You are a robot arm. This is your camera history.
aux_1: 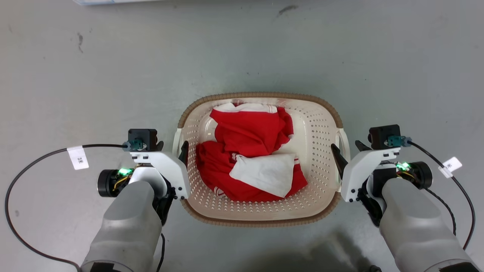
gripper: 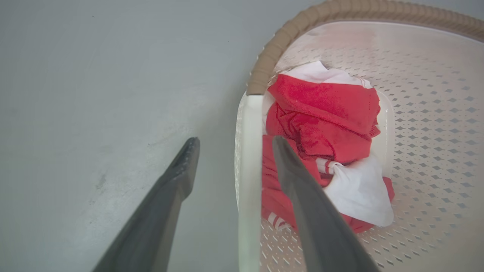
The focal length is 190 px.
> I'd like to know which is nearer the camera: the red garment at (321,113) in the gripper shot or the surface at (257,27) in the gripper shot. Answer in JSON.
{"value": "red garment at (321,113) in the gripper shot"}
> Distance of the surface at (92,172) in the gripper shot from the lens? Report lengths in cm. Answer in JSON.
{"value_cm": 25.9}
